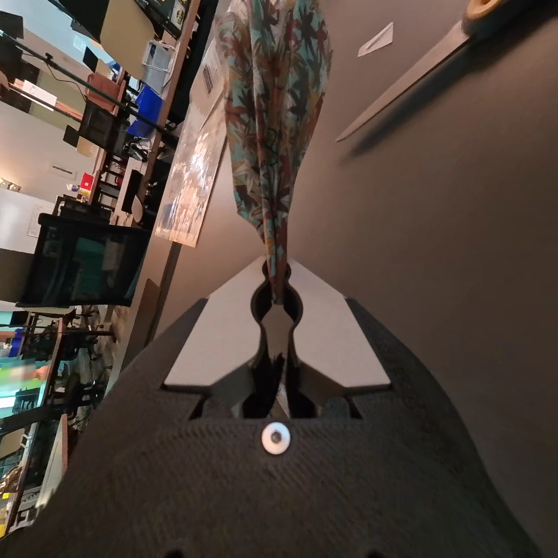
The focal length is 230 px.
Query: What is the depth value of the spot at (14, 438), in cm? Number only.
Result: 334.5
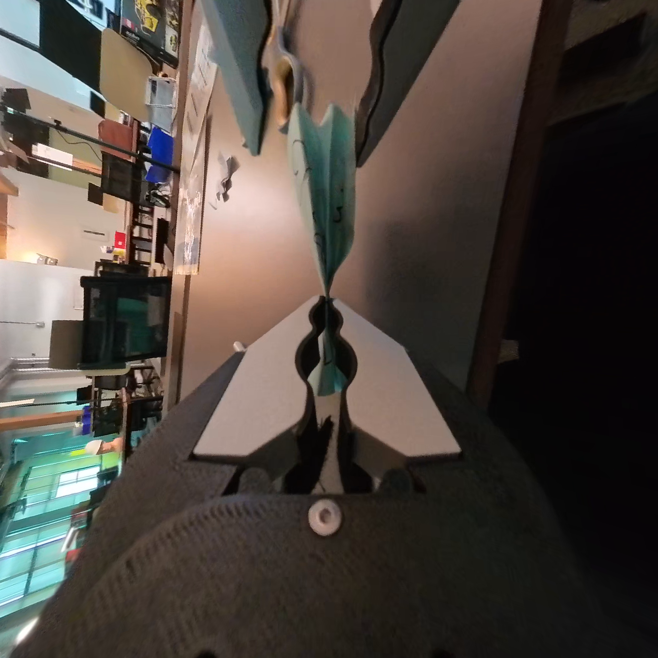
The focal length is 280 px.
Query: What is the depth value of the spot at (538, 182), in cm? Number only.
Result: 21.5
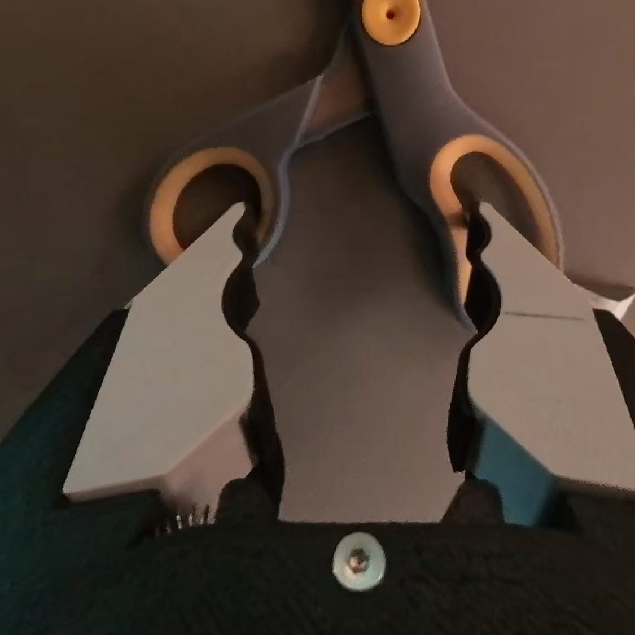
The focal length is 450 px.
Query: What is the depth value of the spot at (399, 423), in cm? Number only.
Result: 17.8
